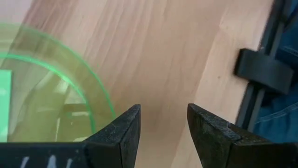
how much do we translate the arm in the plane normal to the approach direction to target the green plate at (42, 88)
A. 9 centimetres to the left, then 2 centimetres up B. 9 centimetres to the right, then 2 centimetres up

A

What distance is the green plate at (42, 88) from the camera at?
A. 11 centimetres B. 20 centimetres

A

